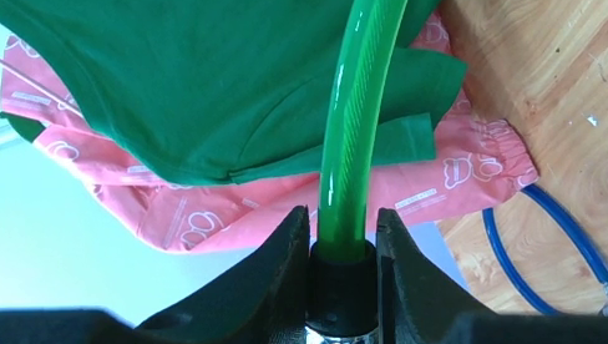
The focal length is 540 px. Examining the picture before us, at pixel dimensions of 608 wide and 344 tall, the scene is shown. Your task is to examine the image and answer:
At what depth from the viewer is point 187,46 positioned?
0.48m

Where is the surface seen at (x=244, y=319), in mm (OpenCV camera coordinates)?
(-8, 20, 76)

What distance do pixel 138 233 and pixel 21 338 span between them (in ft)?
1.71

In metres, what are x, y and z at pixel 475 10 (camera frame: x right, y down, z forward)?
(0.175, -0.165, 0.525)

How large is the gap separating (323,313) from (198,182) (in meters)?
0.35

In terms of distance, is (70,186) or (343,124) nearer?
(343,124)

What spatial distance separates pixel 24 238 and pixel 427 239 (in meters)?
0.66

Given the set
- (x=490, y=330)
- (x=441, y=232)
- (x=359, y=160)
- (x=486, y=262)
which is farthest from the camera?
(x=441, y=232)

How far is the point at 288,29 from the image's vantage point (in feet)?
1.64

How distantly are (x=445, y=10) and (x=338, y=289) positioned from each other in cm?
52.3

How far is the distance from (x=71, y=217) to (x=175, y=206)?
1.527 feet

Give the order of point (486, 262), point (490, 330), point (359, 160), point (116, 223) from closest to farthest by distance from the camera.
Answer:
point (490, 330) → point (359, 160) → point (486, 262) → point (116, 223)

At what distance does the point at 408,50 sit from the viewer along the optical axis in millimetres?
498

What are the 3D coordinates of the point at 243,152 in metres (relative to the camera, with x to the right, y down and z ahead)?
(-0.050, -0.017, 0.472)

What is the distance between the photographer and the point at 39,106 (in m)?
0.55

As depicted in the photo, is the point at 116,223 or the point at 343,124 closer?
the point at 343,124

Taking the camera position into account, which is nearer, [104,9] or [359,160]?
[359,160]

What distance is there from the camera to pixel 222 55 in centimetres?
48.7

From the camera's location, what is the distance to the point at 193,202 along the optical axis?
542mm

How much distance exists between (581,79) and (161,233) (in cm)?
40.4

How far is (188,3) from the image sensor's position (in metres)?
0.49

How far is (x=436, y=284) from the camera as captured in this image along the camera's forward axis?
9.0 centimetres

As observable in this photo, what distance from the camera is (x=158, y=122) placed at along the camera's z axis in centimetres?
47.0
